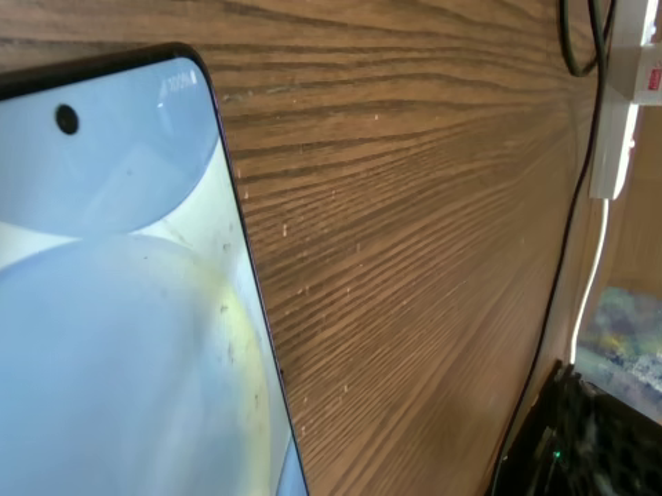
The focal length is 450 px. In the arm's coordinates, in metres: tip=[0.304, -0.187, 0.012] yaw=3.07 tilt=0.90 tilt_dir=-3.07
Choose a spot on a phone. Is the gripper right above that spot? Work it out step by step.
Phone: at (94, 386)
Spot straight below the gripper: (258, 359)
Gap right in the picture ≈ -0.038 m
Gap up in the picture ≈ 0.016 m (as if seen from straight overhead; perspective puts the point's pixel below the landing spot)
Picture right, in the arm's axes = (cos(yaw), sin(yaw)) = (cos(3.07), sin(3.07)) = (-0.997, 0.072)
Picture up, in the arm's axes = (-sin(yaw), cos(yaw)) = (-0.072, -0.997)
Move = gap right * picture right + gap up * picture up = -0.038 * (-0.997, 0.072) + 0.016 * (-0.072, -0.997) = (0.037, -0.019) m
Goal = tip + move = (0.304, -0.187) + (0.037, -0.019) = (0.341, -0.206) m
Distance to move = sqrt(0.037^2 + (-0.019)^2) = 0.042 m
Lined up (within 0.02 m)? 0.042 >= 0.02, so no
